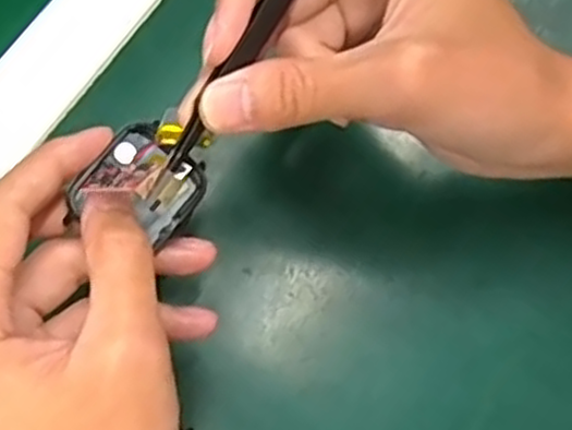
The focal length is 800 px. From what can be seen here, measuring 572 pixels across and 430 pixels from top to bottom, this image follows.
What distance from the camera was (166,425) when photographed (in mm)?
232

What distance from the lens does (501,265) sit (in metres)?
0.353

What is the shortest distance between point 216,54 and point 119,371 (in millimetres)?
100

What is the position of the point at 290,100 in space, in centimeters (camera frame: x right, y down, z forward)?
(0.1, -3.5, 24.8)

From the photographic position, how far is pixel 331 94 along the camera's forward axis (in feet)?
0.807

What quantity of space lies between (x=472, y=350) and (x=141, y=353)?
0.163m

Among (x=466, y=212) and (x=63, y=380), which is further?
(x=466, y=212)

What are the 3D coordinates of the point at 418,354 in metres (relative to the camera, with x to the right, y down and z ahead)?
(0.054, 0.057, 0.341)

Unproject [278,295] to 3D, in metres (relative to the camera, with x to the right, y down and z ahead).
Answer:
(-0.004, 0.033, 0.339)

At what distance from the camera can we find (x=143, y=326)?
0.778ft

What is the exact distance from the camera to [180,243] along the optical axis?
28.4 cm

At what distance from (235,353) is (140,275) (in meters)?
0.097

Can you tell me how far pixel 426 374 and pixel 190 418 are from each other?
9.9 centimetres

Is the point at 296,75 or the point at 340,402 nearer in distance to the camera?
the point at 296,75

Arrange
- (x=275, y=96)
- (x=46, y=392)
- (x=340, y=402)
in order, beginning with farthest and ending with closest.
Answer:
(x=340, y=402)
(x=275, y=96)
(x=46, y=392)

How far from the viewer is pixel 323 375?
1.097 ft

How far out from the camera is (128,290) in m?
0.241

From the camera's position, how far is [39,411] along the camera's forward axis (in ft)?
0.729

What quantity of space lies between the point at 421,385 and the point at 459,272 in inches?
2.03

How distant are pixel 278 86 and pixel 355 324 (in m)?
0.130

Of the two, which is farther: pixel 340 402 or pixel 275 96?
pixel 340 402

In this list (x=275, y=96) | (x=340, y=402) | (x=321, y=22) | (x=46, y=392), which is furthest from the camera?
(x=340, y=402)

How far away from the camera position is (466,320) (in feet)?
1.138
